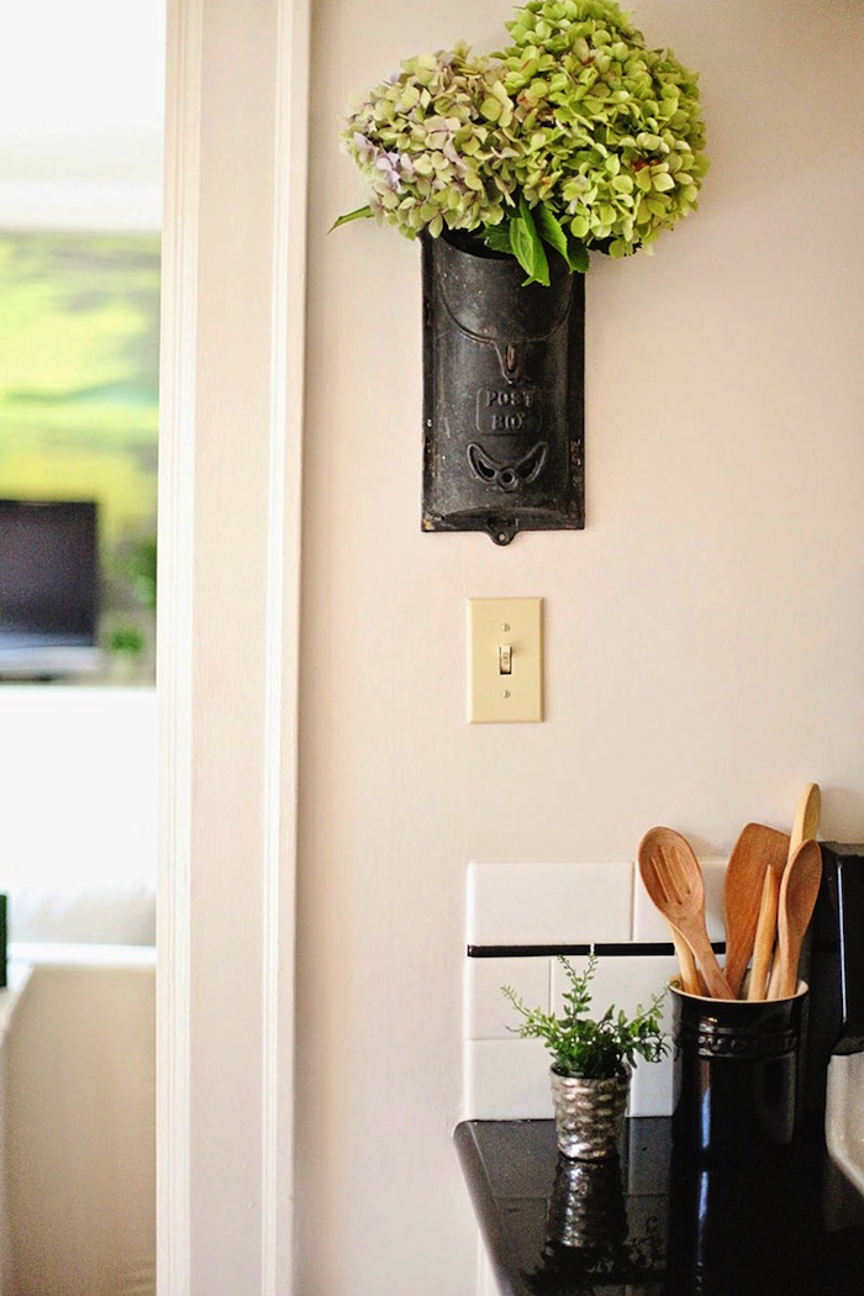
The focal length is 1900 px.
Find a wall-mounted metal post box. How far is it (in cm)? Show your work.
Pixel: (500, 393)
Edge pixels: (490, 253), (507, 543)
Apparent span = sqrt((507 - 490)^2 + (543 - 253)^2) = 290 px
Physical span ≈ 26.2 cm
Distance = focal length * physical span / apparent span = 1900 * 26.2 / 290 = 171.7 cm
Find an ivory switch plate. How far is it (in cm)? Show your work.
Pixel: (505, 659)
Edge pixels: (504, 723), (505, 599)
Apparent span = sqrt((505 - 504)^2 + (723 - 599)^2) = 124 px
Physical span ≈ 11.5 cm
Distance = focal length * physical span / apparent span = 1900 * 11.5 / 124 = 176.2 cm
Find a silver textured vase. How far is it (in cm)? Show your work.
Pixel: (588, 1115)
Edge pixels: (584, 1160), (593, 1080)
Apparent span = sqrt((593 - 584)^2 + (1160 - 1080)^2) = 81 px
Physical span ≈ 7.0 cm
Distance = focal length * physical span / apparent span = 1900 * 7.0 / 81 = 164.2 cm
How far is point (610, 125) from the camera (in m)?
1.614
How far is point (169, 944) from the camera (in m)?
1.749
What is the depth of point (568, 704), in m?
1.770
